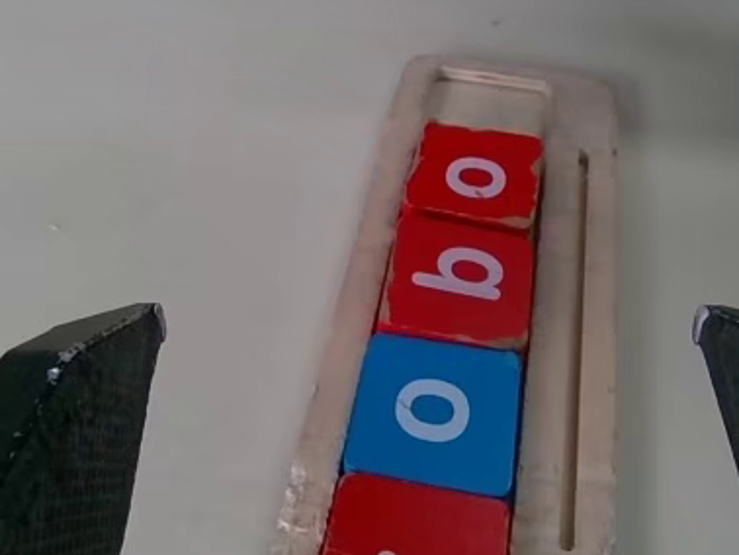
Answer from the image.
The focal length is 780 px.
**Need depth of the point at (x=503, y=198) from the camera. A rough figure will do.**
approximately 18 cm

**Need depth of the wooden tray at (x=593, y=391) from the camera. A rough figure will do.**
approximately 16 cm

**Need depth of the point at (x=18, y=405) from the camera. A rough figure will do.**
approximately 7 cm

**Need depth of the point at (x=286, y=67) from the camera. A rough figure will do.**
approximately 22 cm

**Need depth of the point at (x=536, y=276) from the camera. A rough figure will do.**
approximately 18 cm

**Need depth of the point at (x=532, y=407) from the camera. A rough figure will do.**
approximately 15 cm

